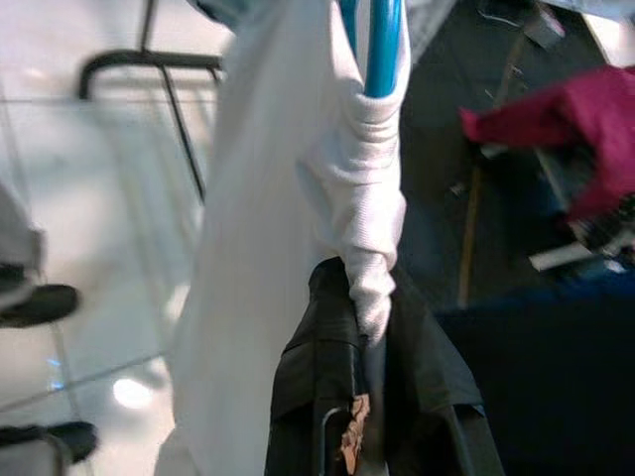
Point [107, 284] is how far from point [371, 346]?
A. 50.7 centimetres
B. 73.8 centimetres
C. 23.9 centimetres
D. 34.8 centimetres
B.
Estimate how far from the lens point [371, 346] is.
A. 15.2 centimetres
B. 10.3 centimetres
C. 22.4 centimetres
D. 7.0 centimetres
D.
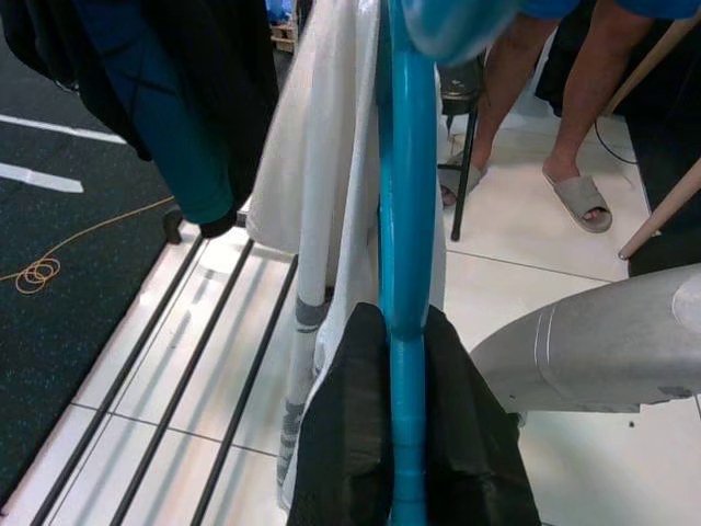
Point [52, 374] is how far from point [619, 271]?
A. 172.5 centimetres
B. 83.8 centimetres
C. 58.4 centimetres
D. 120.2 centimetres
D.
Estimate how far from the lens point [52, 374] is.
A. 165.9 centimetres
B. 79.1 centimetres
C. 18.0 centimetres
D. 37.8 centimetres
B.
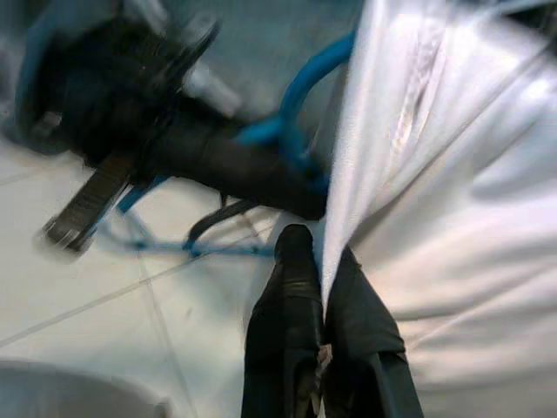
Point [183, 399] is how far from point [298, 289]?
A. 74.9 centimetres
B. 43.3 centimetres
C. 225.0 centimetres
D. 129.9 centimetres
A.
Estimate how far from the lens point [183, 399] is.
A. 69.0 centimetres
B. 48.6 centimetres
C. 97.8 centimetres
A.
